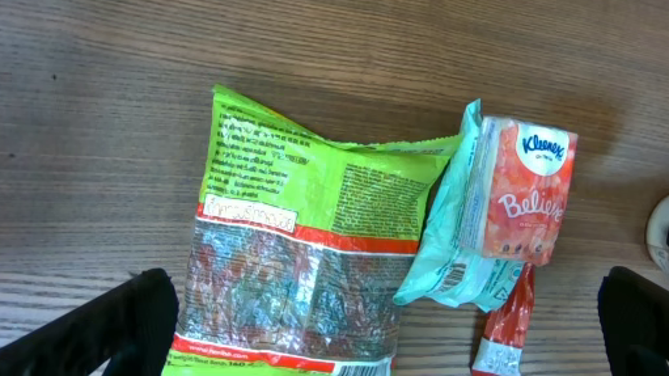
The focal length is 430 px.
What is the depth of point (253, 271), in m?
0.231
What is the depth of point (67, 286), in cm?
22.6
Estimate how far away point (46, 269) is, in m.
0.223
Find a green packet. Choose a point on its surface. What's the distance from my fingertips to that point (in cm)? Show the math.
Where the fingertips would meet: at (386, 291), depth: about 9.5 cm
Green packet: at (312, 205), depth: about 23.0 cm
Ahead = object depth - fingertip depth = 23.0 - 9.5 = 13.5 cm
Right of the fingertips: about -4.1 cm
Down from the fingertips: about 0.1 cm
Straight-line distance = sqrt(ahead^2 + right^2 + down^2) = sqrt(13.5^2 + (-4.1)^2 + 0.1^2) = 14.1 cm
